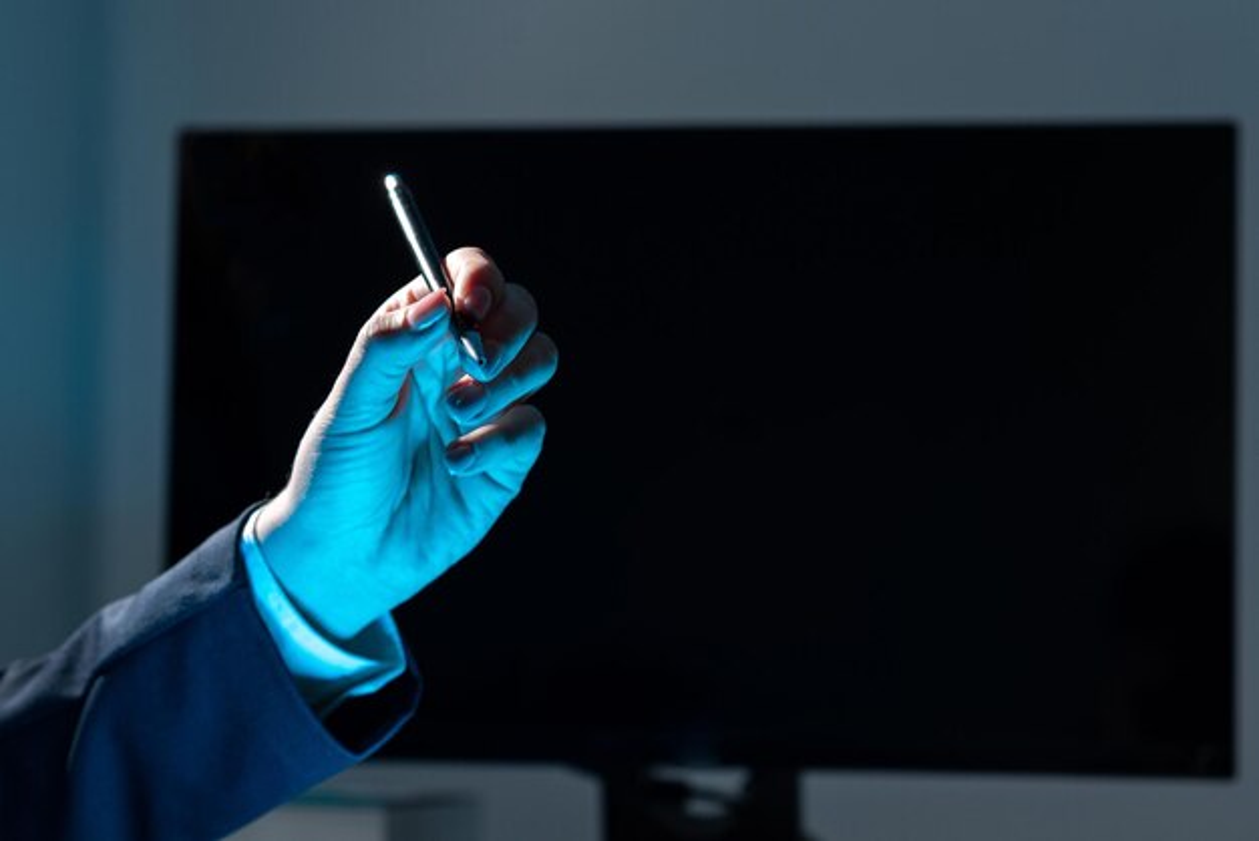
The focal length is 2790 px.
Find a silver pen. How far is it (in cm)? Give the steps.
Position in the image: (431, 262)
Opposite edges: (389, 174), (483, 367)
Size in the image = sqrt((483 - 389)^2 + (367 - 174)^2) = 215 px
Physical size ≈ 8.4 cm
Distance = focal length * physical size / size in the image = 2790 * 8.4 / 215 = 109.0 cm
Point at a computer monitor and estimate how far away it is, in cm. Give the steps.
Position in the image: (779, 435)
Opposite edges: (175, 322), (1229, 516)
Size in the image = sqrt((1229 - 175)^2 + (516 - 322)^2) = 1072 px
Physical size ≈ 70.1 cm
Distance = focal length * physical size / size in the image = 2790 * 70.1 / 1072 = 182.4 cm
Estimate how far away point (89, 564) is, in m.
2.237
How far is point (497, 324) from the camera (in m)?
1.076
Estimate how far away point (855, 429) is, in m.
1.820
